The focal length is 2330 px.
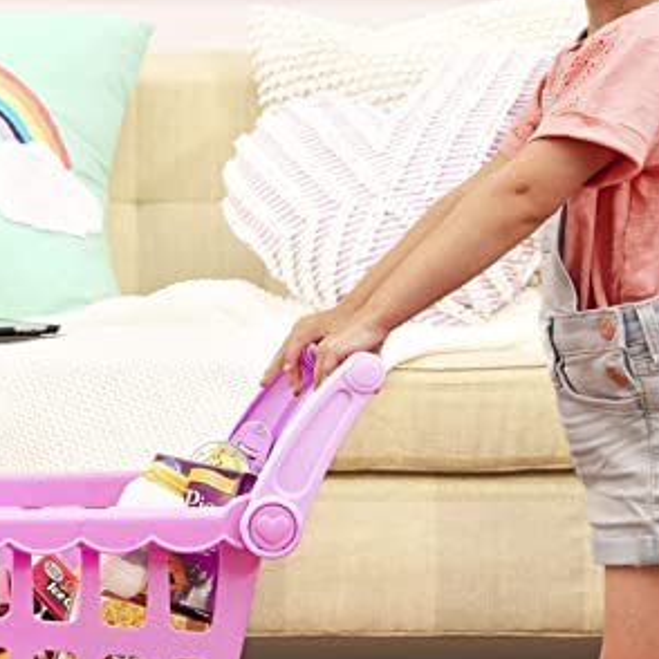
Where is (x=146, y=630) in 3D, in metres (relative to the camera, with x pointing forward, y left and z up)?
(1.57, 0.12, -0.20)

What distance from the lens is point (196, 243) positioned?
311cm

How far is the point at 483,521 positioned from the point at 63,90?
94 centimetres

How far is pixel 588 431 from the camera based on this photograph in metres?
1.67

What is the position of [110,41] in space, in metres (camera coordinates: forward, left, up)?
(3.07, 0.29, 0.38)

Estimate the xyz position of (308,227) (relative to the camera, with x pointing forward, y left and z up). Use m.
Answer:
(2.80, 0.03, 0.12)

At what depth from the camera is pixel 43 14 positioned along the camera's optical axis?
310 cm

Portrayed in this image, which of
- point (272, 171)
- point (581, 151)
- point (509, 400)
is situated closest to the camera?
point (581, 151)

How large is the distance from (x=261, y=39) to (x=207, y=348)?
0.72 metres

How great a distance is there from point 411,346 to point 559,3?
793 mm

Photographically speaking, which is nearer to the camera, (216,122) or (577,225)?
(577,225)

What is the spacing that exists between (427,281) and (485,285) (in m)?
1.21

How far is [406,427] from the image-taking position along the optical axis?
2.38 m

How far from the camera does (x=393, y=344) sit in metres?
2.44

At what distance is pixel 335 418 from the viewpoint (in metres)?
1.56

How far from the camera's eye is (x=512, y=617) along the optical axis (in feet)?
7.85

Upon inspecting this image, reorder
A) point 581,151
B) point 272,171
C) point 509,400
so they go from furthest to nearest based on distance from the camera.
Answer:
point 272,171
point 509,400
point 581,151

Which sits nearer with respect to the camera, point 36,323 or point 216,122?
point 36,323

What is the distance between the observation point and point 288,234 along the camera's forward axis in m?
2.82

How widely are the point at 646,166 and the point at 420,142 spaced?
1.18 meters

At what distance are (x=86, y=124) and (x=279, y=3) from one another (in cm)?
54

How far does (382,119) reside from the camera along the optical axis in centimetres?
288

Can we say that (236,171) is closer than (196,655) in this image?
No
